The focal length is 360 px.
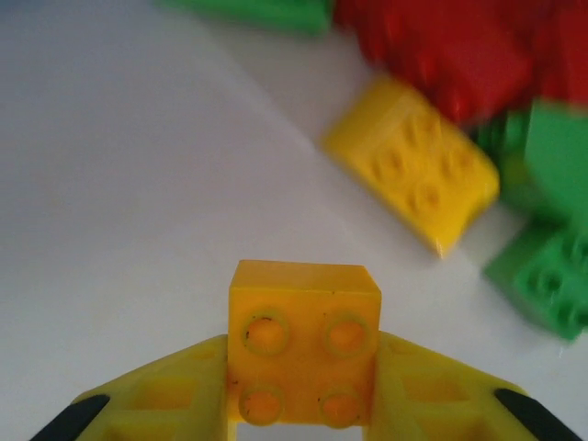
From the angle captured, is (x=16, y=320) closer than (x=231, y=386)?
No

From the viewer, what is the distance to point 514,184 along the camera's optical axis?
0.12 metres

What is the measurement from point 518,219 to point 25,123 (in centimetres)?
18.9

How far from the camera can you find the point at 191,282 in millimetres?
135

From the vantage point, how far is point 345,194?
0.14 meters

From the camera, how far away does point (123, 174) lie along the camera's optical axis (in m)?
0.13

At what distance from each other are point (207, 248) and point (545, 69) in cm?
12.6

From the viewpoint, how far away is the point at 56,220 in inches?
5.20

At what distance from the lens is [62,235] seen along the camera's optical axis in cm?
13.2

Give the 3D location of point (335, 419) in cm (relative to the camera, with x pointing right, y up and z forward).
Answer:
(0.9, -4.2, 7.5)

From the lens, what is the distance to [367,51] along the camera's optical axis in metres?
0.13

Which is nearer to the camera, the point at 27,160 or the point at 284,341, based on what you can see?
the point at 284,341

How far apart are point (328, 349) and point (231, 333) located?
2.0cm

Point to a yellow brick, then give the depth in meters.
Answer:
(303, 322), 0.074 meters

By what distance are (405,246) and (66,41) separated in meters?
0.15

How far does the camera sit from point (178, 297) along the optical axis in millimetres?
135

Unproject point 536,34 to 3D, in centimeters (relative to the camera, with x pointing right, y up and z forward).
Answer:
(7.4, 5.7, 10.9)

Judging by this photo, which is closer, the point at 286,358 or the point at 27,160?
the point at 286,358
